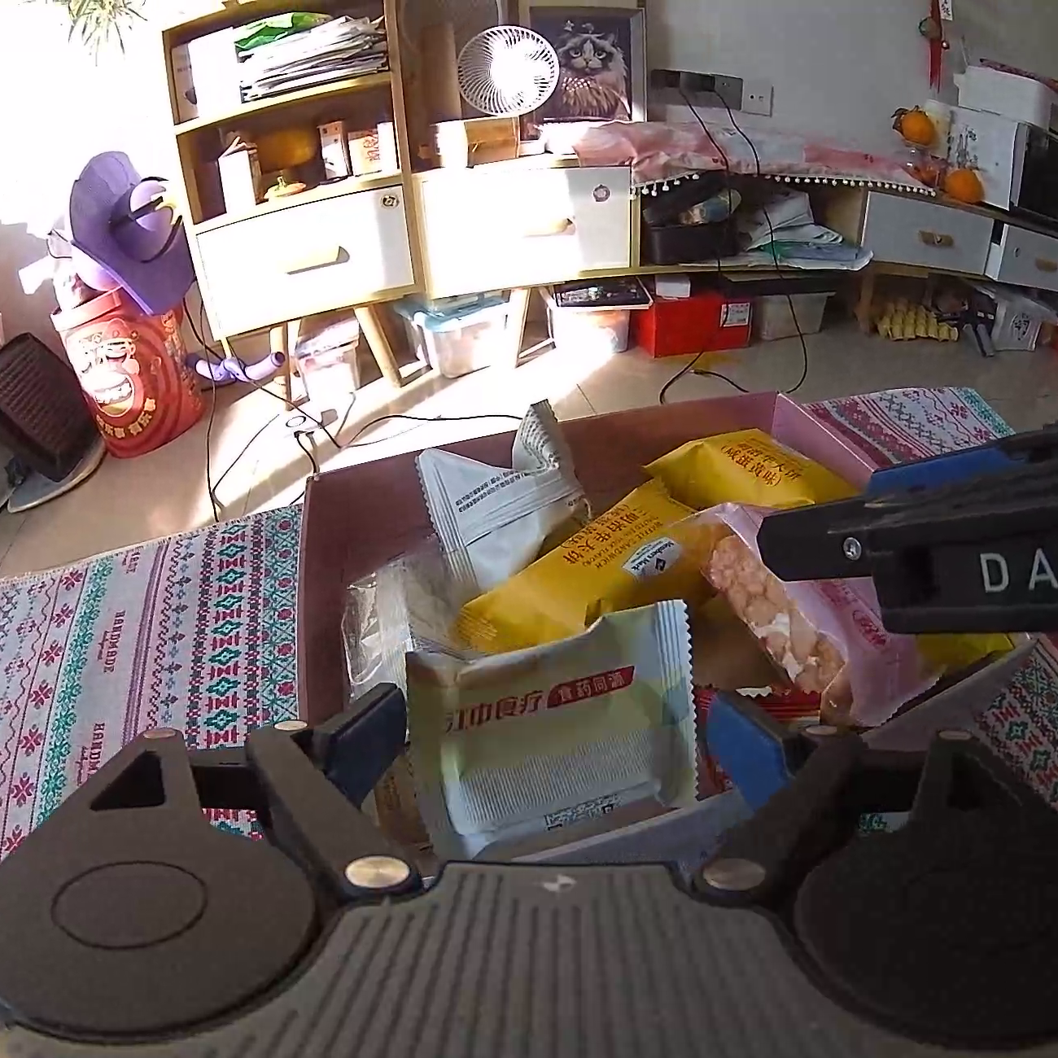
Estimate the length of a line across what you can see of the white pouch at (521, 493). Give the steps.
Real span: about 6.3 cm
Edge pixels: (435, 530), (573, 472)
Span in the image = sqrt((573 - 435)^2 + (530 - 472)^2) = 150 px
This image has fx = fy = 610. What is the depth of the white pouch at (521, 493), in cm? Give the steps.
Distance = focal length * real span / span in the image = 610 * 6.3 / 150 = 25.6 cm
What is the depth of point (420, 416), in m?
1.028
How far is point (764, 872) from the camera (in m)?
0.060
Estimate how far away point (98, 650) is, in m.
0.239
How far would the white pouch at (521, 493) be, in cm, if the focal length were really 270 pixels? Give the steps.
Distance = focal length * real span / span in the image = 270 * 6.3 / 150 = 11.3 cm
